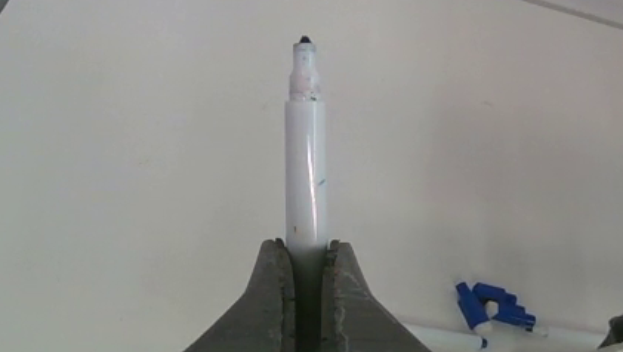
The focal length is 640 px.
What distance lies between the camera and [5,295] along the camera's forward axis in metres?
0.417

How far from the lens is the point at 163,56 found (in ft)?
1.841

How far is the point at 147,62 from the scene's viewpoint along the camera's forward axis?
1.819ft

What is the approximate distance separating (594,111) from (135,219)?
1.522 ft

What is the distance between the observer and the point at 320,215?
0.139 meters

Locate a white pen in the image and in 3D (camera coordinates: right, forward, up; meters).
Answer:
[304, 157], at (-0.002, 0.137, 0.004)

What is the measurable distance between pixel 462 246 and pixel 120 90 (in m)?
0.309

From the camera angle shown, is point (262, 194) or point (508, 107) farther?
point (508, 107)

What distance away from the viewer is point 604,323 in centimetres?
50.4

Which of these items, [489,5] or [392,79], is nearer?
[392,79]

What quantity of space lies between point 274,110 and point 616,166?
333mm

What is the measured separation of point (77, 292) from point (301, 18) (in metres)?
0.341

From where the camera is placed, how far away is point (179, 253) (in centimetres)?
46.0

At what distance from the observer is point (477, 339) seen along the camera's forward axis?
18.33 inches

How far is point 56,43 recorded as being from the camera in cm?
54.6

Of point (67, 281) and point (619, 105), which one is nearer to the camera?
point (67, 281)

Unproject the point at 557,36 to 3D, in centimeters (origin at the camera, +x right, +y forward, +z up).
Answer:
(27.4, 70.5, 15.6)

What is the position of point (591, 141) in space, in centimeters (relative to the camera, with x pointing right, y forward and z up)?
(27.4, 61.9, 3.4)
